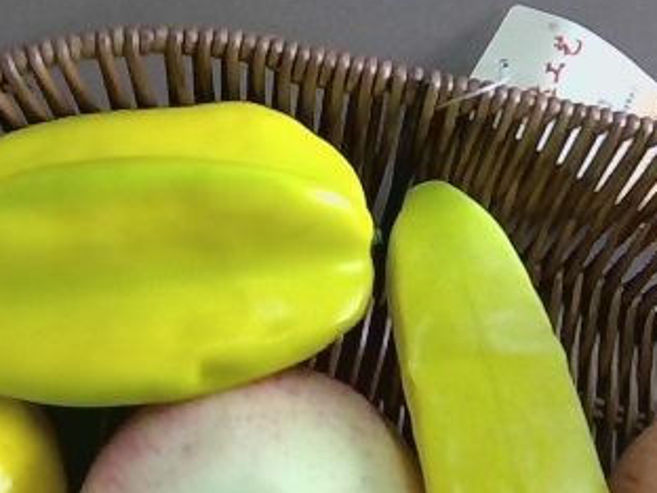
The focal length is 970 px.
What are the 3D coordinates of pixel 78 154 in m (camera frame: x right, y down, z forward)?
(-0.050, -0.018, 0.196)

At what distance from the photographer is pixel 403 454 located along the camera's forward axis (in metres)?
0.203

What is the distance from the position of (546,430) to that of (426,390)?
0.024m

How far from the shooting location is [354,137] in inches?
9.24

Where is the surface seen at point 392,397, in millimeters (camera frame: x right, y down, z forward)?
(17, 39, 253)

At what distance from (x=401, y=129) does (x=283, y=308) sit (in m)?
0.060

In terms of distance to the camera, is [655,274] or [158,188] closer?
[158,188]

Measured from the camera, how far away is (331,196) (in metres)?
0.202

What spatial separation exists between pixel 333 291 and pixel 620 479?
7.6cm

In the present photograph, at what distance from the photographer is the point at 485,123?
9.04 inches

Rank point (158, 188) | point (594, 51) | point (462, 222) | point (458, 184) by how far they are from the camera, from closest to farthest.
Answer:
point (158, 188) < point (462, 222) < point (458, 184) < point (594, 51)

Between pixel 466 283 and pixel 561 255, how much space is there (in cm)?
6.2

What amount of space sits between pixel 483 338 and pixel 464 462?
25 millimetres

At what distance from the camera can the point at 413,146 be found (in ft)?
0.770

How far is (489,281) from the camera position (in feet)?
0.661

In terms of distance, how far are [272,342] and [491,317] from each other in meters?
0.044

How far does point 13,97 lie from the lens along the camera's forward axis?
22.5cm

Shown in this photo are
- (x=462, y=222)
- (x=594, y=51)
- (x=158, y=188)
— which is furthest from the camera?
(x=594, y=51)

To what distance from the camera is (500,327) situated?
194 mm

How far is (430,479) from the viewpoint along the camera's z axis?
0.188 metres

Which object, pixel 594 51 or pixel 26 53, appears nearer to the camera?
pixel 26 53

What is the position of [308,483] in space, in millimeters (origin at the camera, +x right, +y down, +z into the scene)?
(-4, 45, 186)

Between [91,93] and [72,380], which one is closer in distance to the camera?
[72,380]
